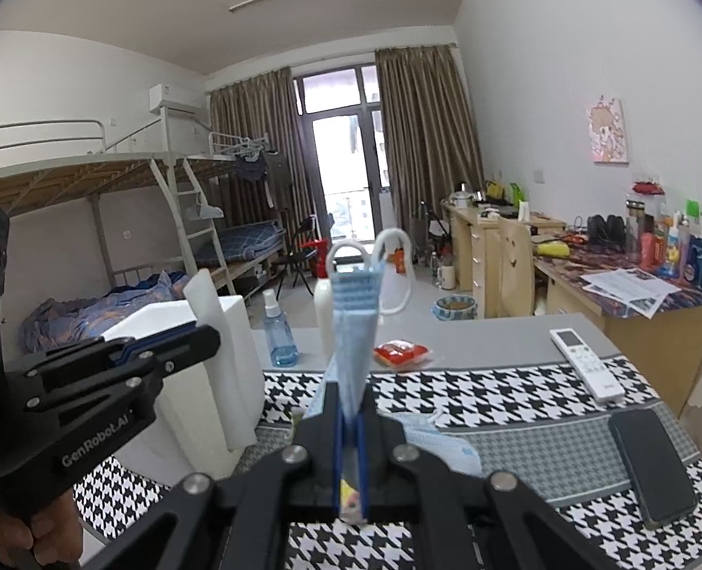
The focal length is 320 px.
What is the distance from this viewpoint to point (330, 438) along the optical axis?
0.275 ft

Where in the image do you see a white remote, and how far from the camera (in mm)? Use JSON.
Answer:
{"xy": [587, 364], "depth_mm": 350}

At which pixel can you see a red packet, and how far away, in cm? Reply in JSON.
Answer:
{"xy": [400, 353], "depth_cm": 46.4}

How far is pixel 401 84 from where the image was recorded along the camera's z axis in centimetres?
331.5

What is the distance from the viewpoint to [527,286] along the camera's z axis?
39.97 inches

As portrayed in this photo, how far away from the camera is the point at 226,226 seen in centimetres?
413.0

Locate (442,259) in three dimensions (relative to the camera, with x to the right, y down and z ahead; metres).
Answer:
(0.875, -0.249, 2.968)

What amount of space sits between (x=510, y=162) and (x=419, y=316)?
5.418 feet

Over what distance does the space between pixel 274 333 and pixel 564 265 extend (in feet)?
2.87

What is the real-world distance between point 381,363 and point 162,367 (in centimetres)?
39.3

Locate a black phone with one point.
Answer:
(651, 470)

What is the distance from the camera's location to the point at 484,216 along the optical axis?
181.1 cm

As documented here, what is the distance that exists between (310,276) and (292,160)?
60.09 inches

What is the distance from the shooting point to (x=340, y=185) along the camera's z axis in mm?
4026

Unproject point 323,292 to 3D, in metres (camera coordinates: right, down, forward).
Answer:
(-0.037, 0.009, 0.434)

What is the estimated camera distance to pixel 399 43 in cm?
315.8

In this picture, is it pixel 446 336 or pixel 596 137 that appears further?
pixel 596 137

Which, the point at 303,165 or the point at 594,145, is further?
the point at 303,165

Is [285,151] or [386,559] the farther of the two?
[285,151]

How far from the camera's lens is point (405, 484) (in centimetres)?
6.8

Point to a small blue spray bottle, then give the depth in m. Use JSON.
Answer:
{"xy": [281, 333], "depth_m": 0.504}
